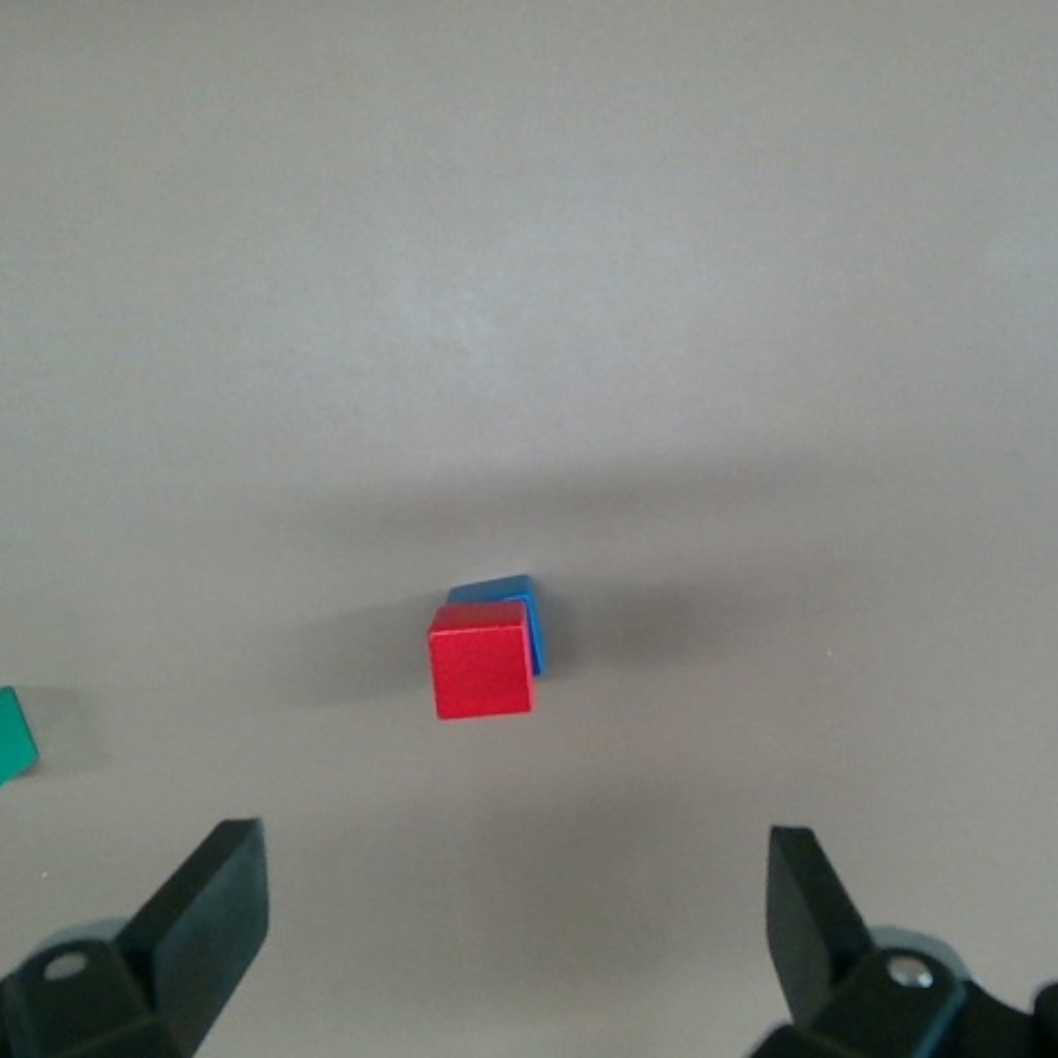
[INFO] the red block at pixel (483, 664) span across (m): 0.05
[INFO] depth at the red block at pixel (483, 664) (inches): 17
